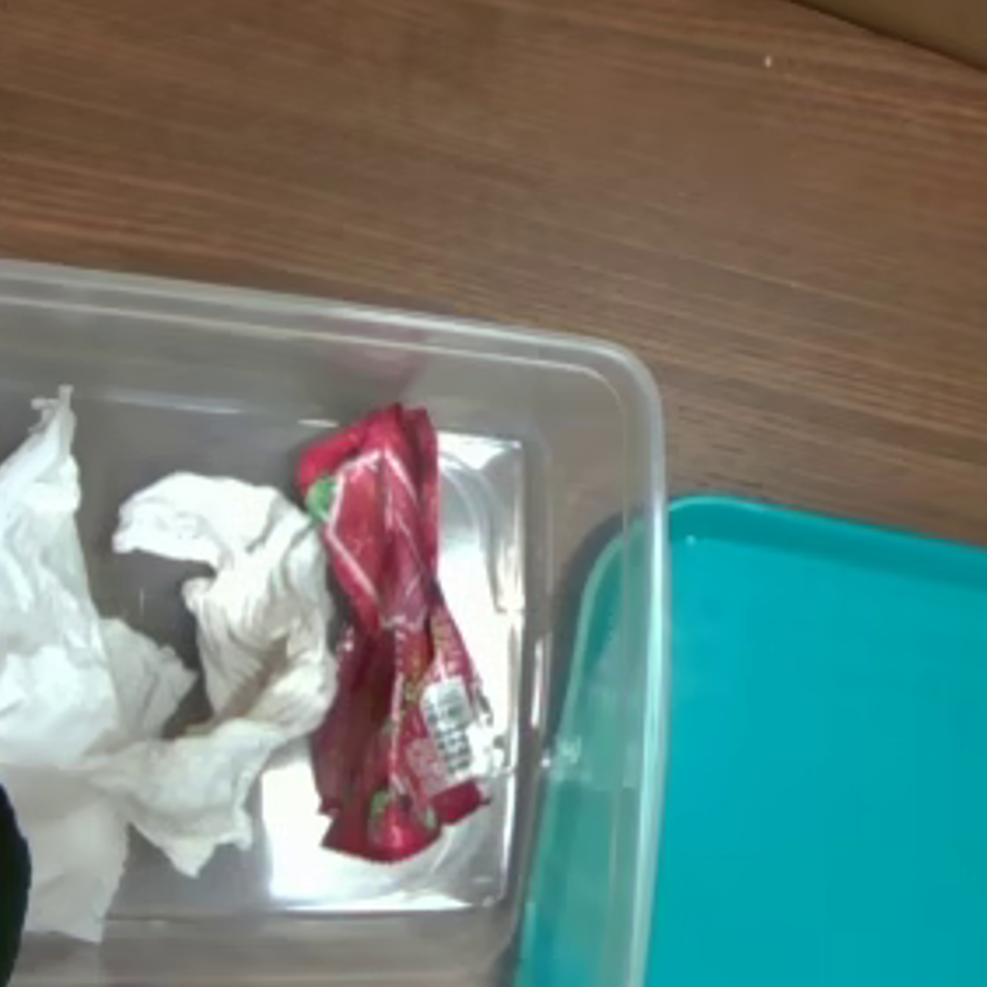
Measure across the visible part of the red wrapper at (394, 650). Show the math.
True size ~ 13.3 cm
Opposite edges: (382, 411), (405, 855)
Size in pixels = sqrt((405 - 382)**2 + (855 - 411)**2) = 445 px
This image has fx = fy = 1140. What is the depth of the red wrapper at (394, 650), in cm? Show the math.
Distance = focal length * true size / size in pixels = 1140 * 13.3 / 445 = 34.1 cm
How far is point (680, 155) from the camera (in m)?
0.45
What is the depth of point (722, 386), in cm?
43.8
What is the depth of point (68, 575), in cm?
32.6
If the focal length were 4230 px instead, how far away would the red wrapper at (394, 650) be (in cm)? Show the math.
Distance = focal length * true size / size in pixels = 4230 * 13.3 / 445 = 126.4 cm
